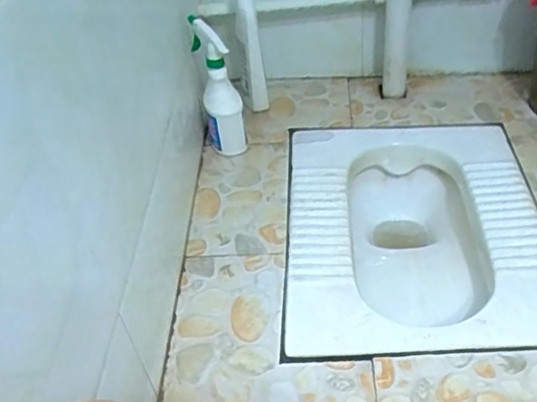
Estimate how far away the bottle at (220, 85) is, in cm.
101.1
